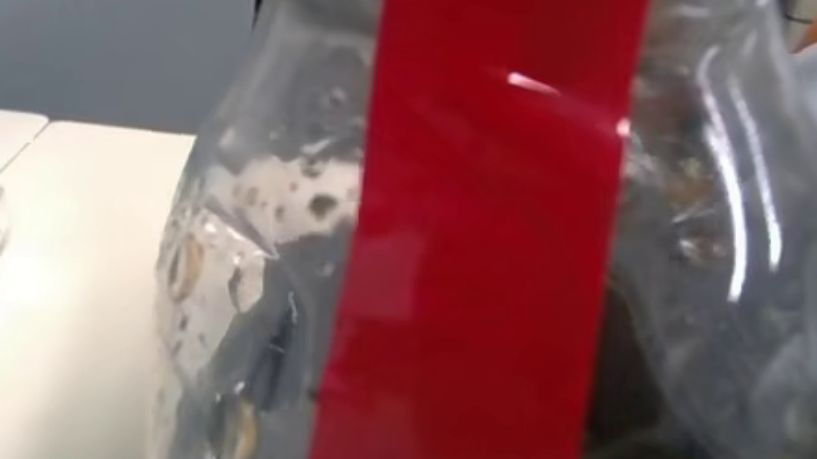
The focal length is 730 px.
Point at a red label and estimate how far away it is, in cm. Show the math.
Position in the image: (470, 247)
Opposite edges: (357, 229), (605, 272)
Size in the image = √((605 - 357)² + (272 - 229)²) = 252 px
Actual size ≈ 2.3 cm
Distance from the camera = focal length · actual size / size in the image = 730 · 2.3 / 252 = 6.7 cm
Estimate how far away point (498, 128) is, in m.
0.067
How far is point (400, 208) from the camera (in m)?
0.067
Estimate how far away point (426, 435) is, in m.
0.064
